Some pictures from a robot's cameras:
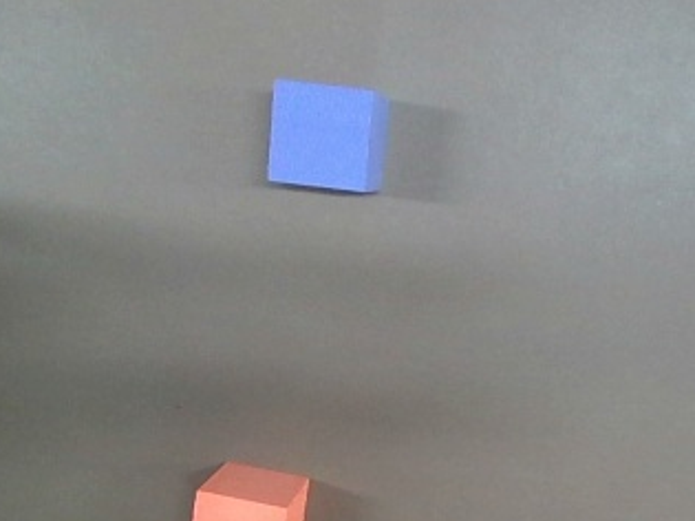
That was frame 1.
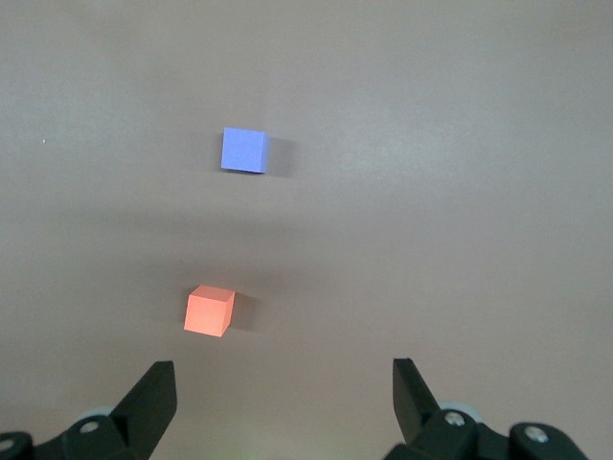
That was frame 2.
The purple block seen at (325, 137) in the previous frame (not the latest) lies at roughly 20.9 inches from the camera.
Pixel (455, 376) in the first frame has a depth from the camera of 23.1 inches.
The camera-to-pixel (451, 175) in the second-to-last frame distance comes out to 22.5 inches.
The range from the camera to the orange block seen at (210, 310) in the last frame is 23.4 inches.
